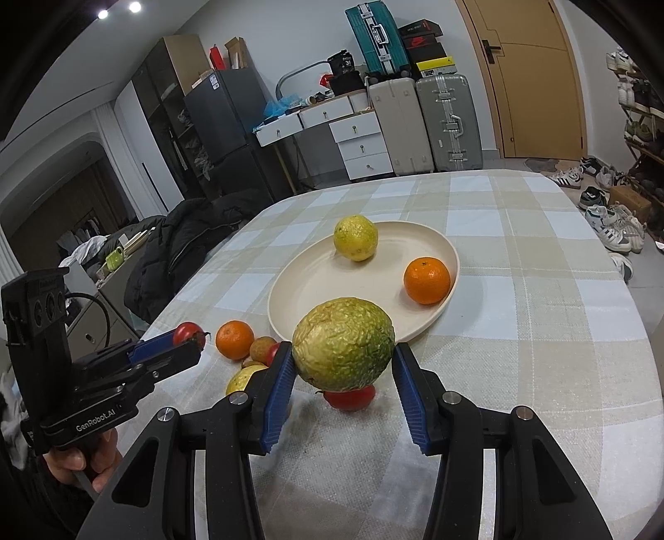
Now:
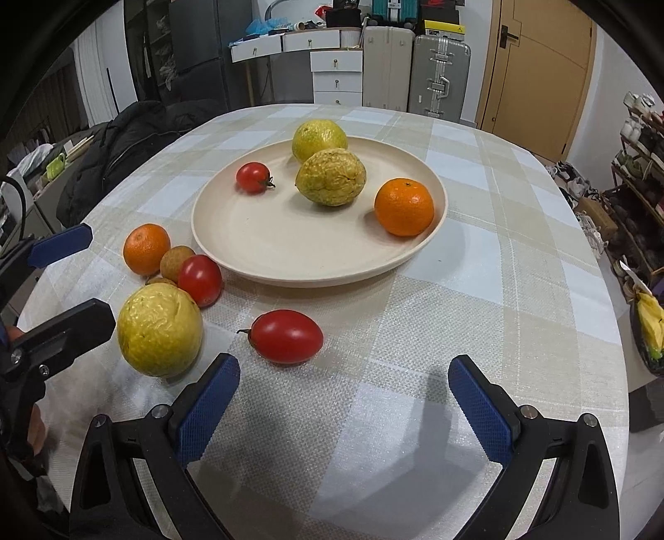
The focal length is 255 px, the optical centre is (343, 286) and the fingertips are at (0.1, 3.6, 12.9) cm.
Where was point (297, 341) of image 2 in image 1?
[356, 394]
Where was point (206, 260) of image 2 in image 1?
[287, 345]
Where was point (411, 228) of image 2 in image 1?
[433, 297]
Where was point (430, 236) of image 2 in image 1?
[448, 299]
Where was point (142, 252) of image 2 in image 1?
[233, 342]
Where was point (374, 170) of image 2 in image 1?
[403, 248]
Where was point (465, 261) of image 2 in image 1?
[483, 310]
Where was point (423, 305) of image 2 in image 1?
[449, 355]
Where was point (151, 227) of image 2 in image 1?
[236, 323]
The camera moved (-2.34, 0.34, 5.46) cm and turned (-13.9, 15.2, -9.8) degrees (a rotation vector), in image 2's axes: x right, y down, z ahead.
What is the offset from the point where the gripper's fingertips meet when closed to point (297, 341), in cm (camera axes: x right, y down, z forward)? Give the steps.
In image 1: (356, 394)
Lens distortion: small
With the camera's turn undone = (356, 394) rotated by (13.9, -15.2, 9.8) degrees = (276, 324)
Parallax in x = 276 - 297 = -21 px
Pixels from centre = 276 - 343 = -67 px
Depth = (focal length * move right - pixels from centre * move ahead) / parallax = (255 * (-2.34) - (-67) * 5.46) / (-21) = (-596.7 - (-365.82)) / (-21) = -230.88 / (-21) = 11.0 cm
Right of the camera = (x - centre x) * depth / focal length = (297 - 343) * 11.0 / 255 = -2.0 cm
Down from the camera = (y - centre y) * depth / focal length = (341 - 286) * 11.0 / 255 = 2.4 cm
From the fingertips = (right, down, depth) - fingertips = (-2.0, 2.4, 11.0) - (0.1, 3.6, 12.9) = (-2.1, -1.2, -1.9) cm
Would the fingertips close on that exact spot? maybe
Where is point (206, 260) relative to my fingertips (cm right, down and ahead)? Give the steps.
In image 1: (287, 345)
Lens distortion: too large to triangulate
Depth ~ 13.9 cm
Right of the camera ~ -8.4 cm
Down from the camera ~ -1.6 cm
From the fingertips = (right, down, depth) - fingertips = (-8.4, -1.6, 13.9) - (0.1, 3.6, 12.9) = (-8.5, -5.2, 1.0) cm
Would the fingertips close on that exact spot? no
